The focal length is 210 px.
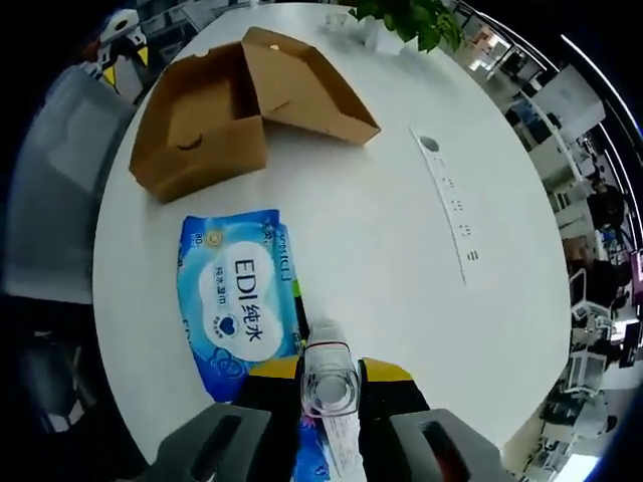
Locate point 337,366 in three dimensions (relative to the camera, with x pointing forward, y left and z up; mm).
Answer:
(91, -3, -50)

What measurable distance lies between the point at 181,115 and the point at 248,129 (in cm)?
22.8

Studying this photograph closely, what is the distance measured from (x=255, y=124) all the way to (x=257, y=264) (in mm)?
139

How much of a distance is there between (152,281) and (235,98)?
1.040 ft

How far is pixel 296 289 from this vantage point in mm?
223

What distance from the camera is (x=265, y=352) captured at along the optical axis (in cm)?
17.2

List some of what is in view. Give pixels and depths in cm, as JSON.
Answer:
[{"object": "small bottle", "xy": [329, 377], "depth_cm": 8.3}, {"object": "wipes pack", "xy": [237, 298], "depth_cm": 17.4}, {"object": "tabletop", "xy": [402, 261], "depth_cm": 25.3}]

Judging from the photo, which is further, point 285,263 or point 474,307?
point 474,307

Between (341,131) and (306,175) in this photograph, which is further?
(306,175)

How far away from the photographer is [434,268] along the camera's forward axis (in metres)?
0.260

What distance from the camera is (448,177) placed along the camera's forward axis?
0.304 m

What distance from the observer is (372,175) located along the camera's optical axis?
0.273 m

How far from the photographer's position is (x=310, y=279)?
0.752ft

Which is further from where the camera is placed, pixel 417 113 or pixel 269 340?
pixel 417 113

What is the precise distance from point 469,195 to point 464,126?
0.235 metres

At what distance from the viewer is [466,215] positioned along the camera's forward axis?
294mm

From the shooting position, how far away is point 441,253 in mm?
268

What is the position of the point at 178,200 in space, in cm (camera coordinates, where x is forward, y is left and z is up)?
(21.8, 19.8, 7.7)
